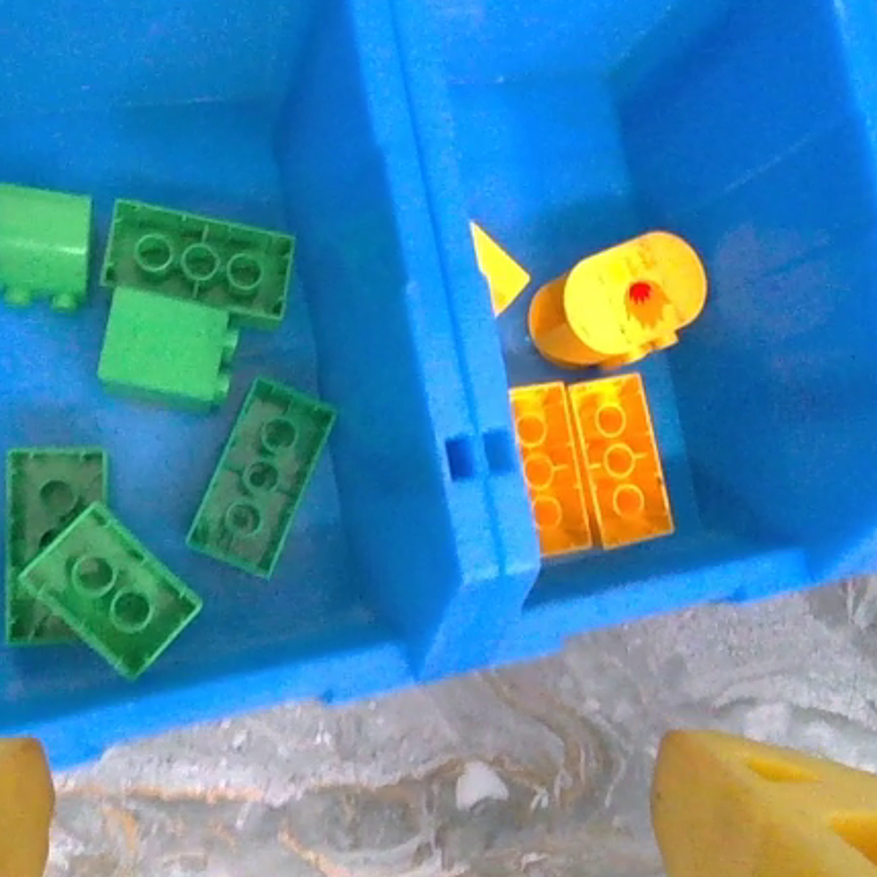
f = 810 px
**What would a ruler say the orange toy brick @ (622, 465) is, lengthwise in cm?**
6.5

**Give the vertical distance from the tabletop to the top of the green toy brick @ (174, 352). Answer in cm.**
3.6

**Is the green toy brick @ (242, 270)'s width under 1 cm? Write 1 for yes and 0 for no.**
0

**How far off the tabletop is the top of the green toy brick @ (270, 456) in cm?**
2.5

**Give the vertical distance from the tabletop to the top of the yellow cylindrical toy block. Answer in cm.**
3.5

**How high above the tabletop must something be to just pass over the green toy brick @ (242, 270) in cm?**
3.0

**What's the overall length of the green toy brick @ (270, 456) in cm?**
6.5

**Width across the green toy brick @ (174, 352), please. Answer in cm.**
4.1

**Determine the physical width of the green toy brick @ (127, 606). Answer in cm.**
3.3

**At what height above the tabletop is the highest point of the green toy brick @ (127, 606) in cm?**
4.6

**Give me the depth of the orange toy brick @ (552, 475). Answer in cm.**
30.5

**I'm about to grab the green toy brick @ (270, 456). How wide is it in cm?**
3.2

